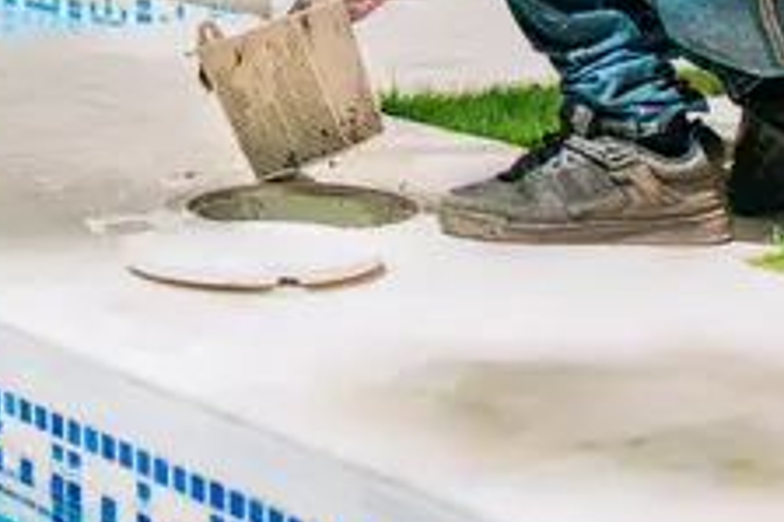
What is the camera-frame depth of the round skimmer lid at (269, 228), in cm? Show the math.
Edges: (132, 236), (406, 221)
Physical size parallel to the image plane ≈ 29.1 cm
Size in pixels = √((406 − 132)² + (236 − 221)²) = 274 px
Focal length ≈ 3010 px
Depth = focal length × physical size ÷ size in pixels = 3010 × 29.1 ÷ 274 = 319.7 cm
